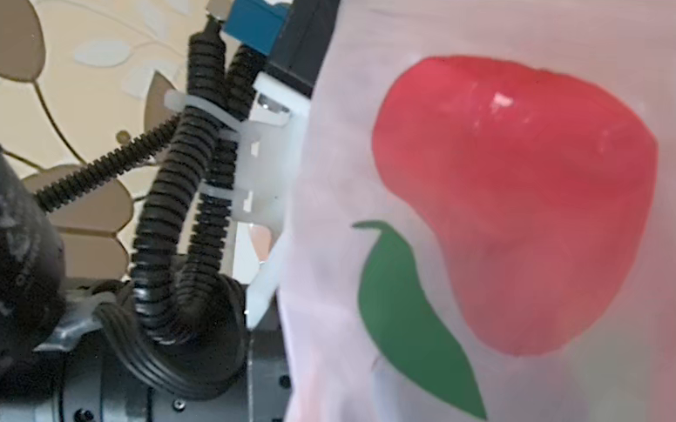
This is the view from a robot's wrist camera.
Input: Is point (243,105) at a shallower depth than point (115,117)? (yes/no)
Output: yes
Input: what is distance of point (213,221) to the camera
Output: 19.1 centimeters
Input: What's the camera's distance to point (220,356)?
Output: 18.5 centimeters
